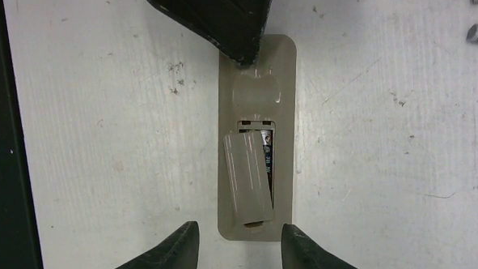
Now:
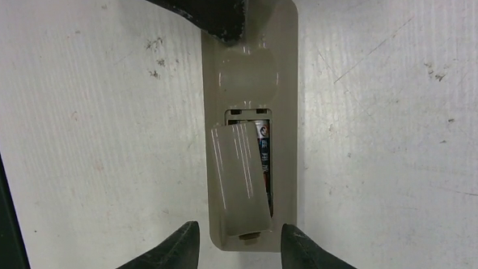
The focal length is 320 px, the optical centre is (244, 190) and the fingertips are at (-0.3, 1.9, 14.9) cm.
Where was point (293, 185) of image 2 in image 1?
[290, 184]
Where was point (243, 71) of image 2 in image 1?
[253, 91]
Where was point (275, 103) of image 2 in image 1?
[278, 117]
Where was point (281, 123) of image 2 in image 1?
[282, 133]
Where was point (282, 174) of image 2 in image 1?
[282, 175]
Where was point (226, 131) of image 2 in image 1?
[237, 138]
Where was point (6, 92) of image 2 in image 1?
[40, 102]
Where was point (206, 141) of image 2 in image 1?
[219, 146]
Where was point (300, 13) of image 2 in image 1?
[297, 49]
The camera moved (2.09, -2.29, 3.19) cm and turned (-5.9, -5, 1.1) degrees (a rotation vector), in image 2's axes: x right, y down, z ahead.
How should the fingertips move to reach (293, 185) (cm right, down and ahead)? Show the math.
Same point in image 1: (290, 184)
Lens distortion: small
With the camera's turn undone = (290, 184) rotated by (5.9, 5, -1.1) degrees = (319, 149)
Shift in y = 149 - 185 = -36 px
Pixels from centre = 149 - 190 = -41 px
Depth = (focal length * move down - pixels from centre * move ahead) / shift = (320 * (-2.29) - (-41) * 3.19) / (-36) = (-732.8 - (-130.79)) / (-36) = -602.01 / (-36) = 16.7 cm
Right of the camera = (x - centre x) * depth / focal length = (293 - 244) * 16.7 / 320 = 2.6 cm
Down from the camera = (y - centre y) * depth / focal length = (185 - 190) * 16.7 / 320 = -0.3 cm
From the fingertips = (right, down, depth) - fingertips = (2.6, -0.3, 16.7) - (-0.3, 1.9, 14.9) = (2.9, -2.2, 1.8) cm
Between the fingers? no
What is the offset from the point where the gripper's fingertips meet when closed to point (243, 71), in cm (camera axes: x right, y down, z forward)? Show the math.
Same point in image 1: (253, 91)
Lens distortion: small
With the camera's turn undone = (253, 91) rotated by (5.9, 5, -1.1) degrees = (280, 52)
Shift in x = 280 - 243 = 37 px
Pixels from centre = 280 - 244 = 36 px
Depth = (focal length * move right - pixels from centre * move ahead) / shift = (320 * 2.09 - 36 * 3.19) / 37 = (668.8 - 114.84) / 37 = 553.96 / 37 = 15.0 cm
Right of the camera = (x - centre x) * depth / focal length = (243 - 244) * 15.0 / 320 = 0.0 cm
Down from the camera = (y - centre y) * depth / focal length = (71 - 190) * 15.0 / 320 = -5.6 cm
From the fingertips = (right, down, depth) - fingertips = (0.0, -5.6, 15.0) - (-0.3, 1.9, 14.9) = (0.3, -7.5, 0.1) cm
Between the fingers? no
